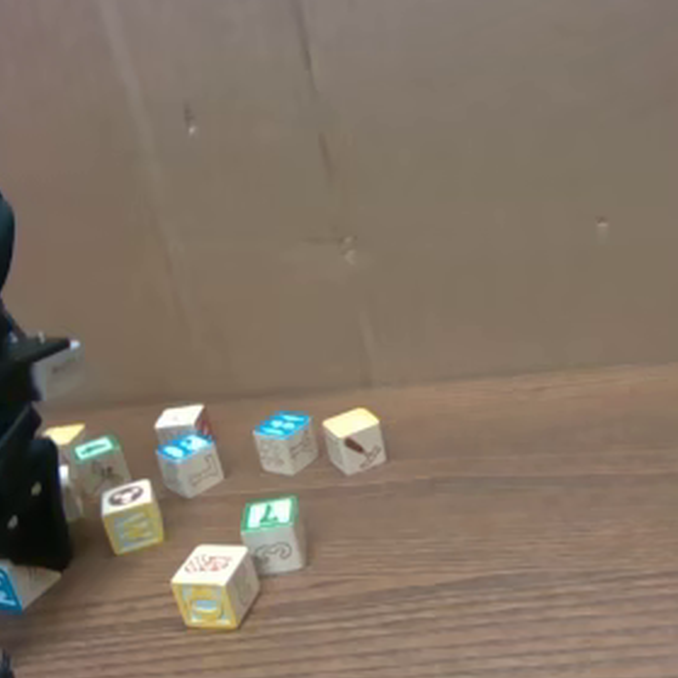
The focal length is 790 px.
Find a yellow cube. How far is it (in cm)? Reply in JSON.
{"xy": [130, 509], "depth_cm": 47.1}
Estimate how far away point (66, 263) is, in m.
0.654
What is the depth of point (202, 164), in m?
0.597
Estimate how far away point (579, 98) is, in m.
0.542
